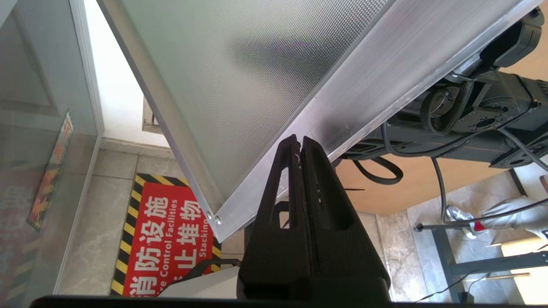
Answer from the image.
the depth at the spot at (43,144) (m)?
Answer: 0.605 meters
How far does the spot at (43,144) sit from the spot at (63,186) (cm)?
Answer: 22.2 centimeters
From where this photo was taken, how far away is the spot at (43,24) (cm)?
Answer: 54.3 centimeters
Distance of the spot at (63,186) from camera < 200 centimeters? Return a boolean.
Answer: true
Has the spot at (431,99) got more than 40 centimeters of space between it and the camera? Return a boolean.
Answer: false
